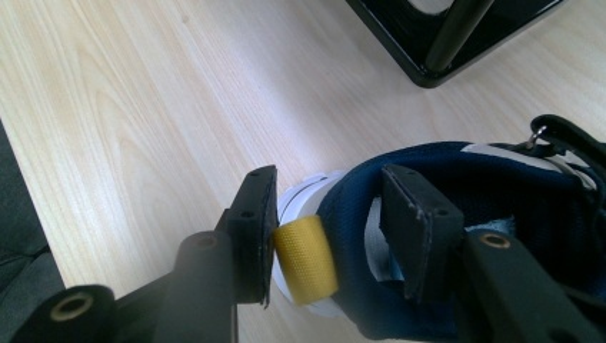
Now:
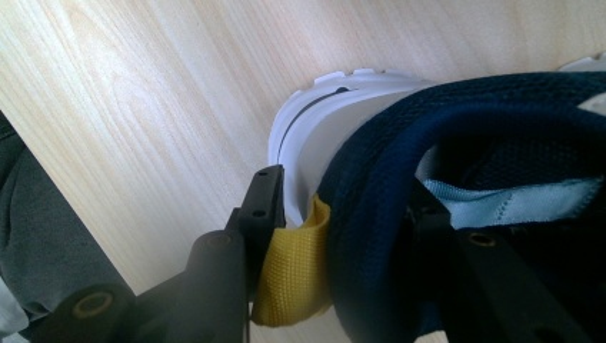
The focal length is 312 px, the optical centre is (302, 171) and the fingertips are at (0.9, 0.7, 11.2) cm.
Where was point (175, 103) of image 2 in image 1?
[191, 204]
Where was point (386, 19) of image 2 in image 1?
[351, 138]
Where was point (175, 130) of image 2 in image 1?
[187, 225]
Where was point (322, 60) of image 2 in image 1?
[308, 167]
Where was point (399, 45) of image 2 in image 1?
[362, 154]
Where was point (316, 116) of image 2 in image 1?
[307, 194]
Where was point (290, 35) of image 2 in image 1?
[284, 150]
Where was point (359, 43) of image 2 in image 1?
[333, 154]
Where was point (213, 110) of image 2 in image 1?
[222, 207]
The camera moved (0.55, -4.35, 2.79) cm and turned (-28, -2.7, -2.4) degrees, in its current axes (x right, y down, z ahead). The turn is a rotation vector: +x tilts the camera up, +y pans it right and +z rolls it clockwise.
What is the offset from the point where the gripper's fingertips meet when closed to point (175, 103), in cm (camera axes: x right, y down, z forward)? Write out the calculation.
Match in image 1: (191, 204)
Lens distortion: small
Without the rotation = (191, 204) rotated by (28, 2.7, 2.4) degrees = (202, 41)
Disparity in y = 41 - 103 = -62 px
Pixels from centre = 41 - 171 = -130 px
Depth = (focal length * move down - pixels from centre * move ahead) / disparity = (312 * (-4.35) - (-130) * 2.79) / (-62) = (-1357.2 - (-362.7)) / (-62) = -994.5 / (-62) = 16.0 cm
Right of the camera = (x - centre x) * depth / focal length = (175 - 302) * 16.0 / 312 = -6.5 cm
Down from the camera = (y - centre y) * depth / focal length = (103 - 171) * 16.0 / 312 = -3.5 cm
From the fingertips = (right, down, depth) - fingertips = (-6.5, -3.5, 16.0) - (0.9, 0.7, 11.2) = (-7.4, -4.2, 4.8) cm
If I closed now, would that point be between the fingertips? no
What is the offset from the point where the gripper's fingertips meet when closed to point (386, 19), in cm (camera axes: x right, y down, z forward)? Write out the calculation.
Match in image 1: (351, 138)
Lens distortion: small
Without the rotation = (351, 138) rotated by (28, 2.7, 2.4) degrees = (383, -38)
Disparity in y = -38 - 19 = -57 px
Pixels from centre = -38 - 171 = -209 px
Depth = (focal length * move down - pixels from centre * move ahead) / disparity = (312 * (-4.35) - (-209) * 2.79) / (-57) = (-1357.2 - (-583.11)) / (-57) = -774.09 / (-57) = 13.6 cm
Right of the camera = (x - centre x) * depth / focal length = (386 - 302) * 13.6 / 312 = 3.7 cm
Down from the camera = (y - centre y) * depth / focal length = (19 - 171) * 13.6 / 312 = -6.6 cm
From the fingertips = (right, down, depth) - fingertips = (3.7, -6.6, 13.6) - (0.9, 0.7, 11.2) = (2.8, -7.3, 2.4) cm
If I closed now, would that point be between the fingertips? no
